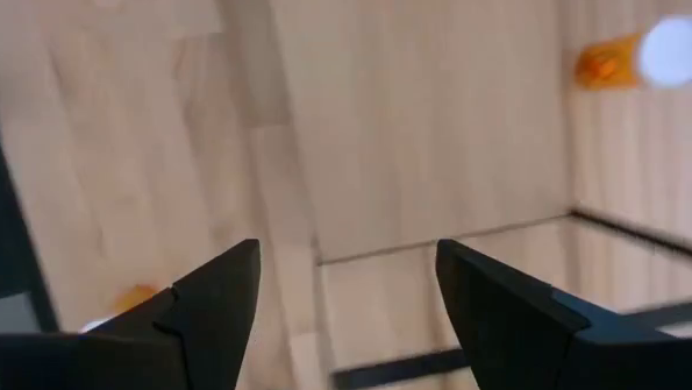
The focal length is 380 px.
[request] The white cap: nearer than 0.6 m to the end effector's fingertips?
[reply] Yep
